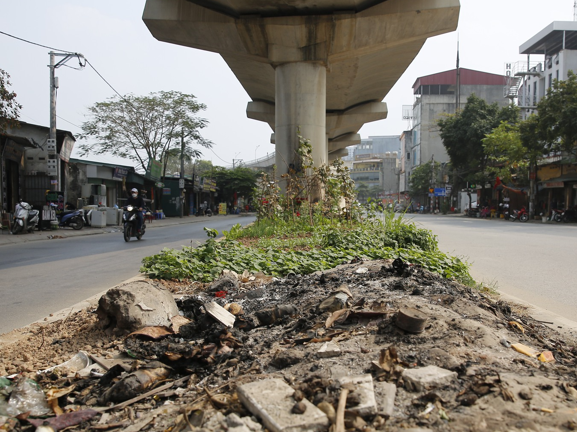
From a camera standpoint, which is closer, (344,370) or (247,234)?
(344,370)

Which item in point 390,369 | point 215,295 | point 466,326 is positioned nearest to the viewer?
point 390,369

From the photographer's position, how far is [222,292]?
169 inches

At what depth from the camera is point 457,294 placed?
11.5 feet

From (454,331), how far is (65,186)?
25.1 meters

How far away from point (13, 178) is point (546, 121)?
91.8 ft

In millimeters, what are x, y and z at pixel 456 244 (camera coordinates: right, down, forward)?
(4313, 746, 11541)

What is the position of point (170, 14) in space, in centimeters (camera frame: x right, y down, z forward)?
(-308, -526, 1184)

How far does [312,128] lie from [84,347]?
10.5 metres

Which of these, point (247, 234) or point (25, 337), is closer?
point (25, 337)

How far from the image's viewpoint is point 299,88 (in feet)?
41.0

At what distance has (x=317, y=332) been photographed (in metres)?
2.67

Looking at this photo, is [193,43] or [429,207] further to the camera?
[429,207]

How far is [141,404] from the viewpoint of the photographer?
2093 mm

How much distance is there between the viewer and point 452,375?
76.6 inches

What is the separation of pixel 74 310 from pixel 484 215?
134 feet

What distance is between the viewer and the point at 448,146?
4486 centimetres

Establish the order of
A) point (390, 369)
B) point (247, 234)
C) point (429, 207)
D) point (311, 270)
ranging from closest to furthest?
1. point (390, 369)
2. point (311, 270)
3. point (247, 234)
4. point (429, 207)

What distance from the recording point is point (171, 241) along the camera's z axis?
529 inches

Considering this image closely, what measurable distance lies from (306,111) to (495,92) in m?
63.3

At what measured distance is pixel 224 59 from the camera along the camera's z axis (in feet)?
53.7

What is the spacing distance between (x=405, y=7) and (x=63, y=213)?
1598cm

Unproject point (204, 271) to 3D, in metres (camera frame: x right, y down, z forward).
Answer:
(-0.95, 0.63, 5.17)
